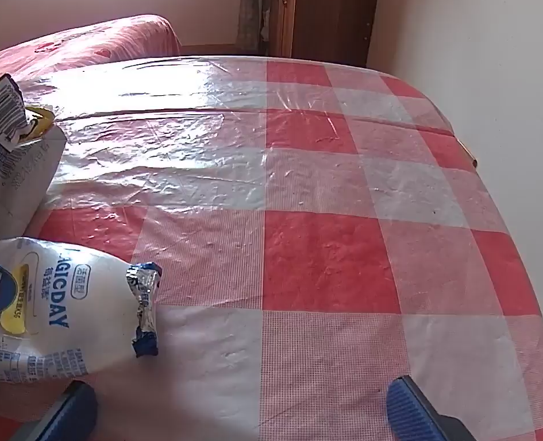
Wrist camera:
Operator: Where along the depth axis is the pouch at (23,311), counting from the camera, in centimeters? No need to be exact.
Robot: I'd say 10 centimeters.
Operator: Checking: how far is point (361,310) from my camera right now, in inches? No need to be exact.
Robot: Looks like 5 inches.
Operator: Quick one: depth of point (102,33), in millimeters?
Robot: Looks like 982 millimeters.
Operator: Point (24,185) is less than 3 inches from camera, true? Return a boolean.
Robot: false
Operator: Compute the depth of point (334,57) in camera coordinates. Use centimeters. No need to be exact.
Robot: It's about 132 centimeters away.
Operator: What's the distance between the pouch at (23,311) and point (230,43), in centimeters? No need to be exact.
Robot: 251 centimeters
